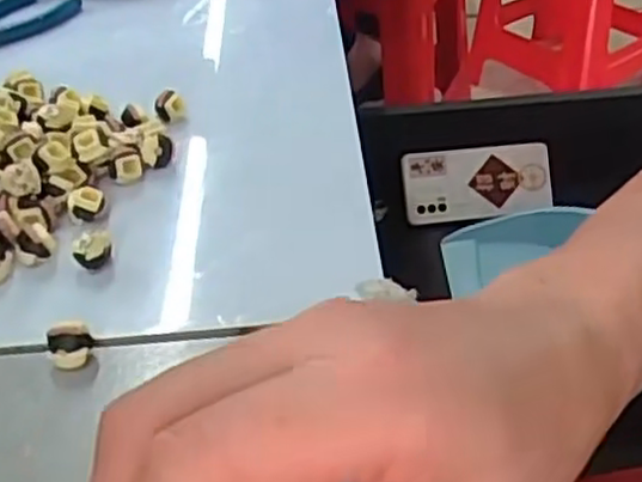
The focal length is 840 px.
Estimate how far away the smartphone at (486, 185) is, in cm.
92.0
